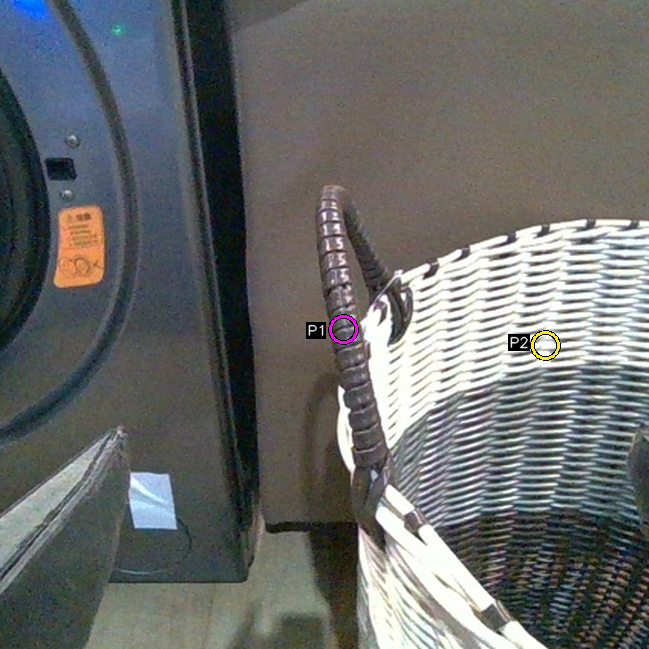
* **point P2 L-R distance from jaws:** 164 mm to the right
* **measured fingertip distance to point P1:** 110 mm
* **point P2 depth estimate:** 457 mm
